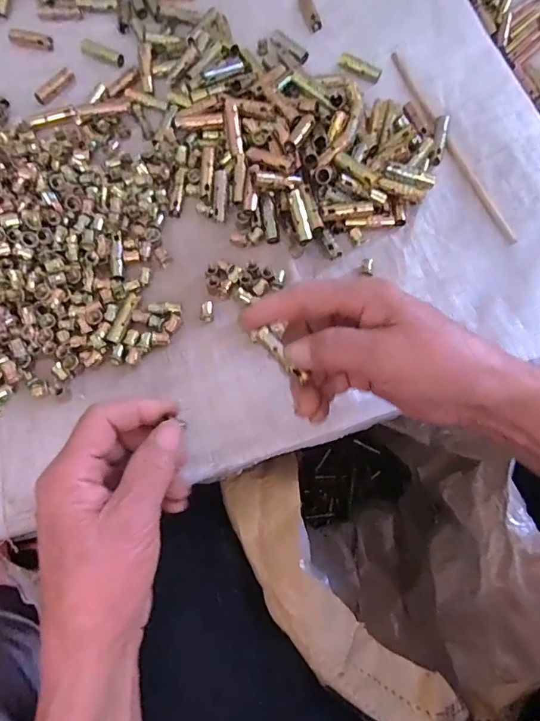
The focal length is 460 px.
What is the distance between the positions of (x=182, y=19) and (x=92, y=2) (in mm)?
96

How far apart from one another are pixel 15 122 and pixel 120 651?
0.43 meters

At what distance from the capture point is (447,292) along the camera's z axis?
0.36m

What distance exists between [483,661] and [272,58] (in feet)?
1.82

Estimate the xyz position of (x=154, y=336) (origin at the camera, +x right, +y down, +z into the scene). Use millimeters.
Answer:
(-86, -18, 345)

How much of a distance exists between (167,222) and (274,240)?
90 millimetres

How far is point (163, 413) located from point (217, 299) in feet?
0.42

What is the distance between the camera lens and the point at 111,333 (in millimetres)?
346

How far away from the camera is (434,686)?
34.0 centimetres

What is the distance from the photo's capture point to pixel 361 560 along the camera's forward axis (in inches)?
20.72

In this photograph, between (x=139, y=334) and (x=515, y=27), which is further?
(x=515, y=27)

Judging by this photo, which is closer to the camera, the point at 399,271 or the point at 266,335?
the point at 266,335

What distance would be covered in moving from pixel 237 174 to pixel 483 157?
207 mm

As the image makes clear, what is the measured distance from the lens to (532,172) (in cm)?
38.0

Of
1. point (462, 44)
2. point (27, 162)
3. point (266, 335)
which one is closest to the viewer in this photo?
point (266, 335)

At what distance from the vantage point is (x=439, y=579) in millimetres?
437

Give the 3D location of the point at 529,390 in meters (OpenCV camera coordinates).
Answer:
(0.135, 0.015, 0.242)

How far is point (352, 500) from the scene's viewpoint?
54.4 cm

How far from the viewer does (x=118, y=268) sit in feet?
1.19

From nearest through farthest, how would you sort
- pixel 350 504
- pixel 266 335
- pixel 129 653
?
1. pixel 129 653
2. pixel 266 335
3. pixel 350 504

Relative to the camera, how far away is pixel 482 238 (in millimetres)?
371

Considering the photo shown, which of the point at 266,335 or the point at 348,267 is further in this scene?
the point at 348,267

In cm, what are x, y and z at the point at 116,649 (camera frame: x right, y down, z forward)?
(-7.0, 13.1, 21.1)
